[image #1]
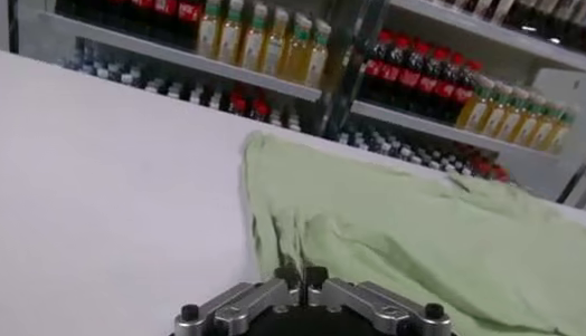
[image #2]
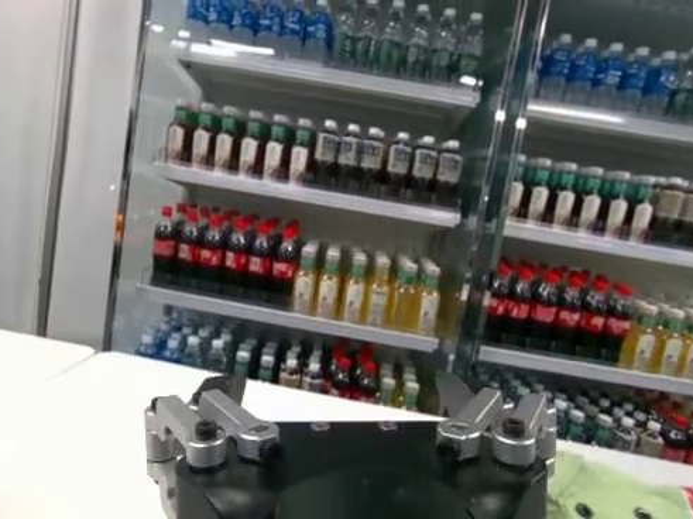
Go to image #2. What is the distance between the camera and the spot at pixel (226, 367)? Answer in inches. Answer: about 53.0 in
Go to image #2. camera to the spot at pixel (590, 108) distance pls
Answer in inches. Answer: about 53.5 in
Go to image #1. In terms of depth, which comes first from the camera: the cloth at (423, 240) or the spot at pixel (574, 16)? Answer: the cloth at (423, 240)
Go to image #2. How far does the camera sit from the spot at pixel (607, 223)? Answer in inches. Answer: about 54.1 in
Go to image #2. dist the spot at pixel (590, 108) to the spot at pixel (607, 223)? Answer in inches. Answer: about 13.0 in
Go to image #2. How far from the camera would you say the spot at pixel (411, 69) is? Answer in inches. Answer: about 53.8 in
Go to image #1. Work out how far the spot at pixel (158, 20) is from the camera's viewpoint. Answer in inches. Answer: about 44.9 in
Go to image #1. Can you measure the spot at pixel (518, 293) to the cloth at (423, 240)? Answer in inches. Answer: about 3.8 in
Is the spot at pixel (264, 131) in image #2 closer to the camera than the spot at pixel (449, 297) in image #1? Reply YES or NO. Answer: NO
